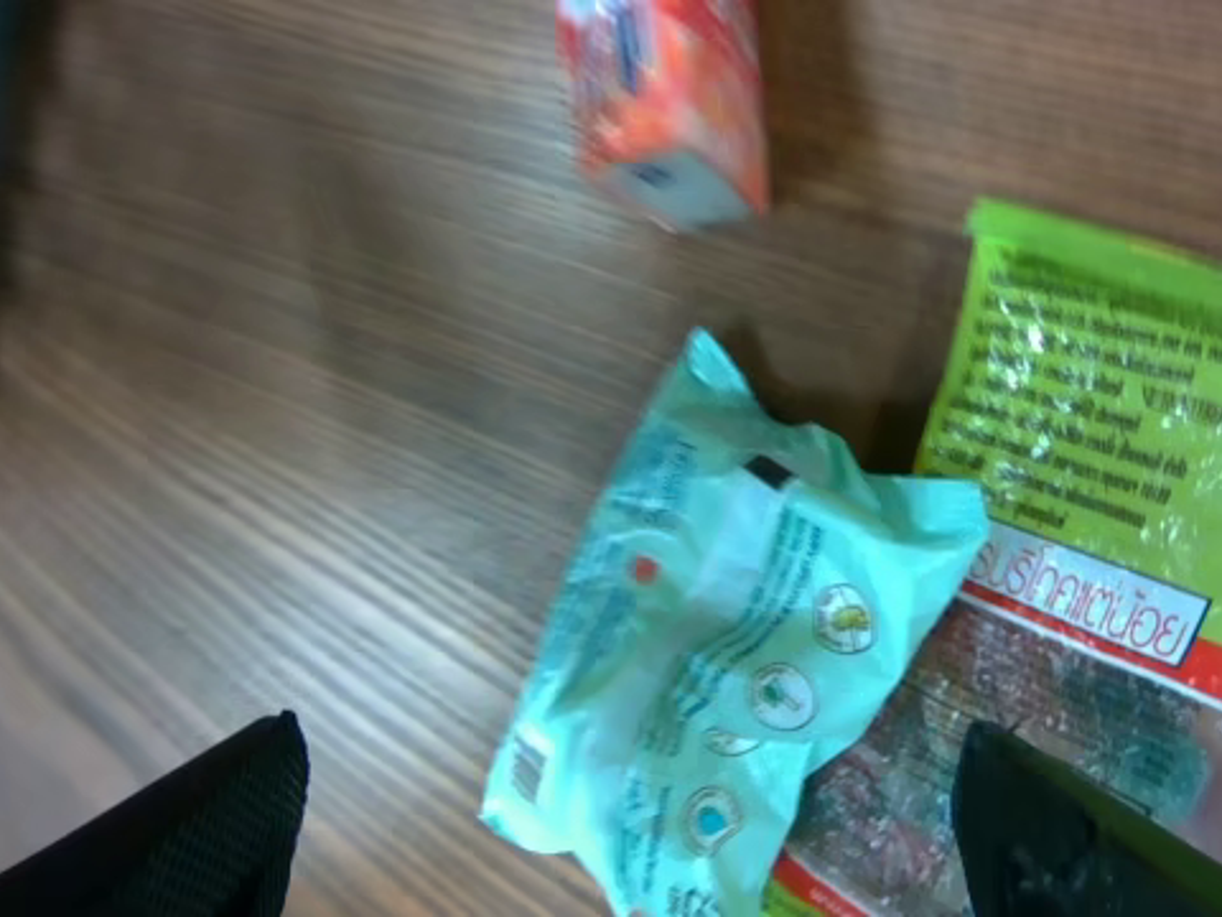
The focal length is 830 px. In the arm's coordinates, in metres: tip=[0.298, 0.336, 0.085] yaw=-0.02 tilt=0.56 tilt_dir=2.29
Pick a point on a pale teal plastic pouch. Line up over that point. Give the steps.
Pale teal plastic pouch: at (770, 564)
Where the gripper would land: (761, 638)
Offset right in the image ~ 0.001 m
Offset up in the image ~ 0.013 m
Image right, in the arm's axes = (cos(yaw), sin(yaw)) = (cos(-0.02), sin(-0.02)) = (1.000, -0.020)
Image up, in the arm's axes = (-sin(yaw), cos(yaw)) = (0.020, 1.000)
Move = offset right * image right + offset up * image up = 0.001 * (1.000, -0.020) + 0.013 * (0.020, 1.000) = (0.001, 0.013) m
Goal = tip + move = (0.298, 0.336) + (0.001, 0.013) = (0.299, 0.349) m
Length of the move = sqrt(0.001**2 + 0.013**2) = 0.013 m
Lined up before moving (within 0.02 m)? 0.013 < 0.02, so yes
